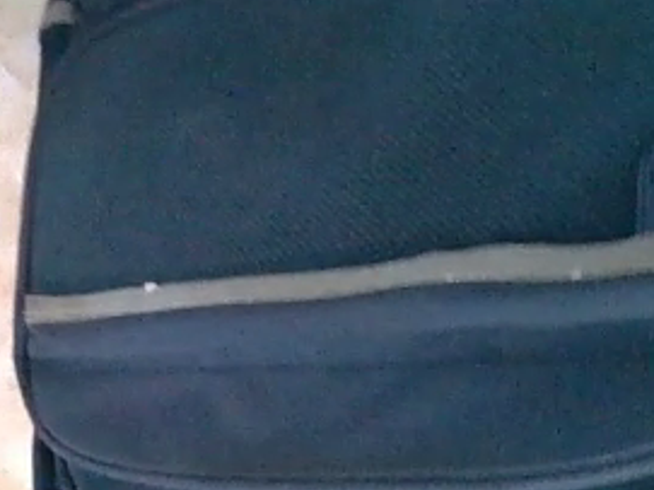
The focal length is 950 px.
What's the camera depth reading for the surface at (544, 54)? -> 0.242 metres
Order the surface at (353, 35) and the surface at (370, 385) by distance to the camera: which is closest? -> The surface at (370, 385)
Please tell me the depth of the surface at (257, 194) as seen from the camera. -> 0.274 metres
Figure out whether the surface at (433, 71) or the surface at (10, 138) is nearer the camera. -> The surface at (433, 71)
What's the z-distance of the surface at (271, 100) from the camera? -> 0.283 metres
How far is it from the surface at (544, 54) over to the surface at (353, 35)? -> 0.056 metres
